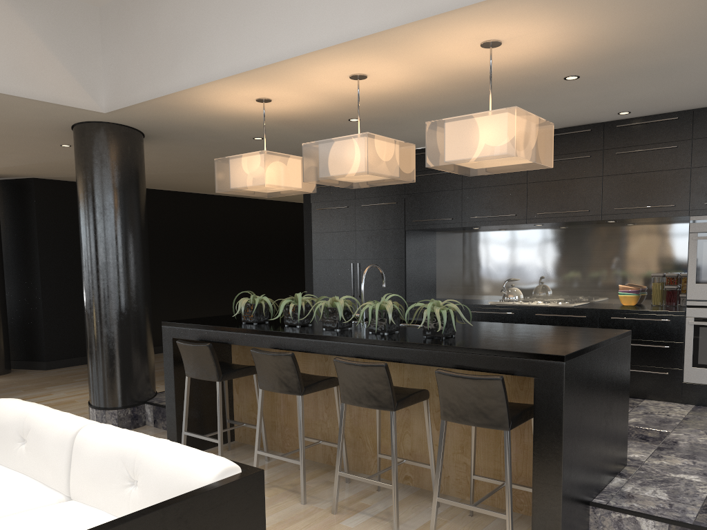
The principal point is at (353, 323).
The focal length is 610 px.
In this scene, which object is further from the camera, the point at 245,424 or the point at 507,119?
the point at 245,424

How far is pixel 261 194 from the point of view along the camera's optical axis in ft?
16.4

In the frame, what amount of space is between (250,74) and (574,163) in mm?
3249

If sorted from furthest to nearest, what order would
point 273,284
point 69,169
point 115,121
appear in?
point 273,284
point 69,169
point 115,121

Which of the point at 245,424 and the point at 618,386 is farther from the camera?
the point at 245,424

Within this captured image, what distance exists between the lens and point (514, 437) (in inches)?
142

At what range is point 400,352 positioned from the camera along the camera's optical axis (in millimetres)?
3359

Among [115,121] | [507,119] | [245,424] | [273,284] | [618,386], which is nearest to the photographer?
[507,119]

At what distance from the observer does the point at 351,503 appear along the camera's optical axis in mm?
3824

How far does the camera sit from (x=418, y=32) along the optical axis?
3283 millimetres

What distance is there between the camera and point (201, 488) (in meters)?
2.09

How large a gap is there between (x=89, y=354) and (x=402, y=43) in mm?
3874

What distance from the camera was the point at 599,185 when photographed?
18.3 ft

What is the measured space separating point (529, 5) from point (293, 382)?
2.43 metres

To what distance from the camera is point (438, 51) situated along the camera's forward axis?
3.59 m

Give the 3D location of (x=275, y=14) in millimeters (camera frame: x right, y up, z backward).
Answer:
(-478, 1888, -3720)

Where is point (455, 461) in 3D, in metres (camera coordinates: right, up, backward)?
(0.65, -0.88, -3.88)

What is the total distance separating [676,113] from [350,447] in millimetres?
3913

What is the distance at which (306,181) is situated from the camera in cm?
406

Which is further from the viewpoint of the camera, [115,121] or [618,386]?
[115,121]

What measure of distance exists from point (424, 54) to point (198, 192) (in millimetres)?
7797

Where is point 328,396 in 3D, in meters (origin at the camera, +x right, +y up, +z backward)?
(-0.19, -0.54, -4.49)

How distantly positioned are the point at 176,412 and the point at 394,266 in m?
3.28
